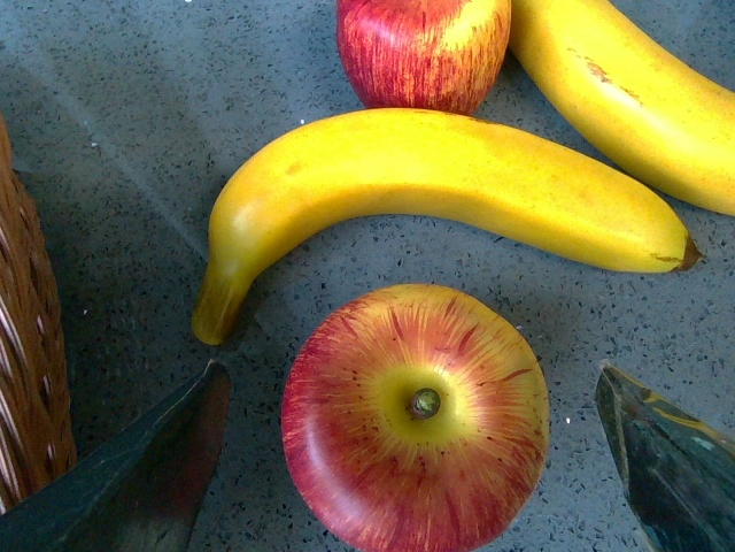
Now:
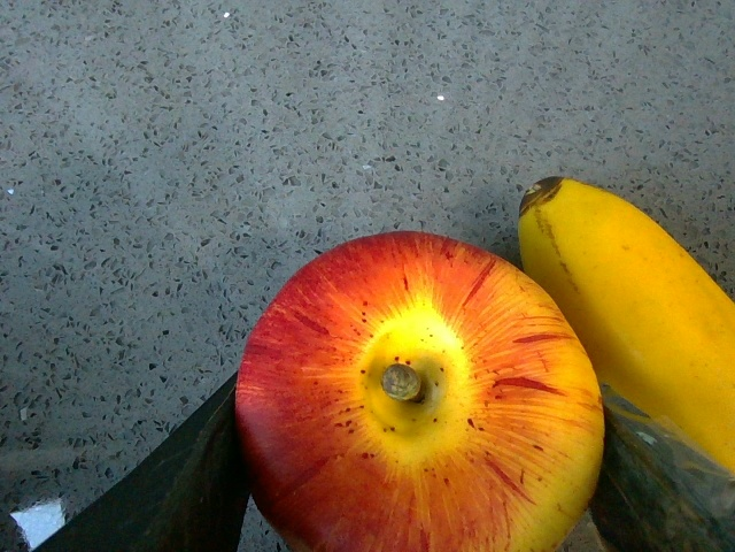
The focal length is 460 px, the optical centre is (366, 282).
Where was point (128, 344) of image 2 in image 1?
[256, 53]
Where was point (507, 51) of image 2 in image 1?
out of view
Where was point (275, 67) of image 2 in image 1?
out of view
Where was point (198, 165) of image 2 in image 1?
out of view
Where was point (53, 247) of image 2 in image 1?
[208, 8]
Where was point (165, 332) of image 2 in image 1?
[278, 48]
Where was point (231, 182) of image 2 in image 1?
out of view
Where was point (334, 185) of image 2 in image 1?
out of view
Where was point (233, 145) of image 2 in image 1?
out of view
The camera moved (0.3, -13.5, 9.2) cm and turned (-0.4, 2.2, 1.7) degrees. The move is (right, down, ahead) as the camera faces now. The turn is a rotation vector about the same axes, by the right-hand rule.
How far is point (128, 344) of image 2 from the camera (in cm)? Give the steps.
In image 1: (256, 53)
Lens distortion: small
With the camera's turn undone = (256, 53) rotated by (0.4, -2.2, -1.7) degrees = (230, 50)
Disparity in y = 50 − 344 = -294 px
Pixels from centre = 50 − 282 = -232 px
Depth = (focal length × move down − pixels from centre × move ahead) ÷ disparity = (460 × (-13.5) − (-232) × 9.2) ÷ (-294) = (-6210 − (-2134.4)) ÷ (-294) = -4075.6 ÷ (-294) = 13.9 cm
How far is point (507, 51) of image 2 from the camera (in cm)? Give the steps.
In image 1: out of view, so can't triangulate
Depth ≈ 17.8 cm
